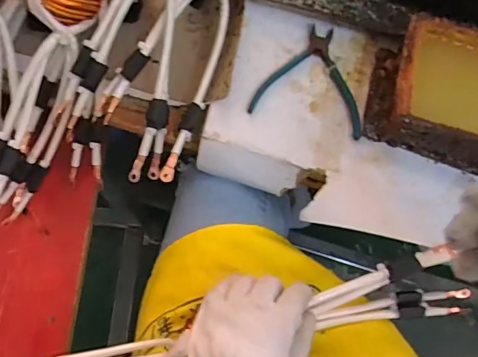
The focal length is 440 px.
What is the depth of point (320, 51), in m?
0.501
